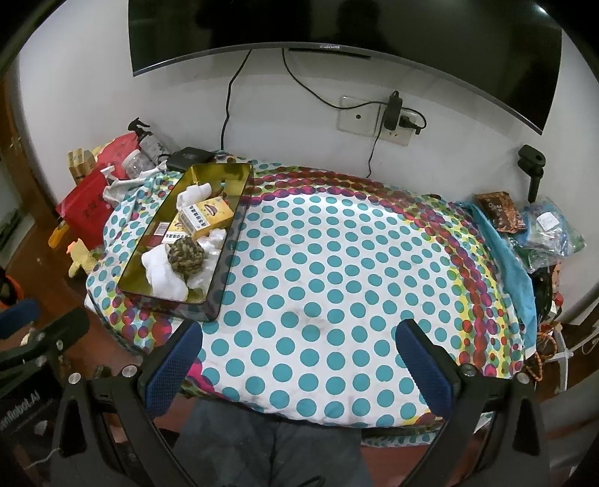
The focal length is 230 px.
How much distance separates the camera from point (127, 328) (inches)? Somewhere near 10.6in.
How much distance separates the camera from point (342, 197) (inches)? Somewhere near 19.4in.
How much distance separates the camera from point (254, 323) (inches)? Somewhere near 11.9in.
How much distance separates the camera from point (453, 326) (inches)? Somewhere near 12.0in.
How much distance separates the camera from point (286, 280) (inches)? Somewhere near 13.8in.
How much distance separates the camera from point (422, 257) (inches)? Somewhere near 15.5in.
